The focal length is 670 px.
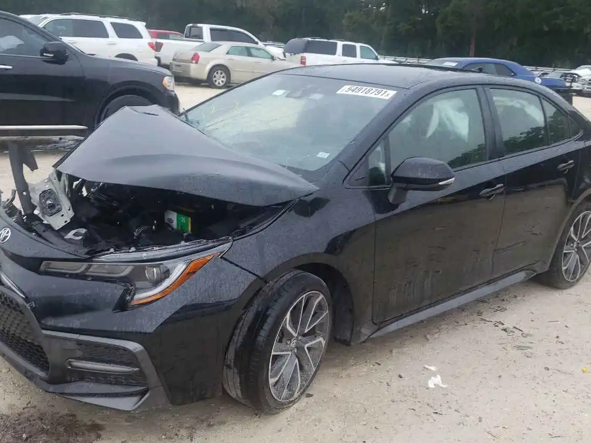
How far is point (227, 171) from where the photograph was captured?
312 centimetres

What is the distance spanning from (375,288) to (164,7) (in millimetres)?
71891

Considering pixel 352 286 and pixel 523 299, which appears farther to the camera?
pixel 523 299

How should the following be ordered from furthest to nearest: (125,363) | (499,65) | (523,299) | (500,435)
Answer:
(499,65) > (523,299) > (500,435) > (125,363)

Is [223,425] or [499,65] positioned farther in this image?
[499,65]

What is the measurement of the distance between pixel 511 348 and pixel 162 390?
242cm

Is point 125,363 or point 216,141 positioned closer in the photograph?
point 125,363

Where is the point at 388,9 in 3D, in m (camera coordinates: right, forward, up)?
(8.10, 58.99, 18.41)

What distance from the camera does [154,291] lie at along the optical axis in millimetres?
2785

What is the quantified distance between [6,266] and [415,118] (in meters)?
2.30

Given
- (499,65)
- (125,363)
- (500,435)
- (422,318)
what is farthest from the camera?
(499,65)

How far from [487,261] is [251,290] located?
1.97 m

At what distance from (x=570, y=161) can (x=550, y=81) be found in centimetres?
2005

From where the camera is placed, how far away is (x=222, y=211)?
319cm

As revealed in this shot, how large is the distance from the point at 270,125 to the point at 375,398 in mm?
1673

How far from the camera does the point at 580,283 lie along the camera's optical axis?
5480 mm

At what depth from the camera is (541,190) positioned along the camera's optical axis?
4.60 m

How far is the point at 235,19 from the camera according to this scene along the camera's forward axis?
69315 mm

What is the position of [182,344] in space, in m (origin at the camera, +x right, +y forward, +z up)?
(-0.48, 2.80, -0.52)

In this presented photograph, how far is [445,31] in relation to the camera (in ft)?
180

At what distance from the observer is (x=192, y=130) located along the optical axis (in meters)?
3.66

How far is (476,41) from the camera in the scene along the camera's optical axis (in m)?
55.1

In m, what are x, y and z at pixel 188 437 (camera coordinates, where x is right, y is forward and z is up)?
(-0.50, 3.08, -1.02)
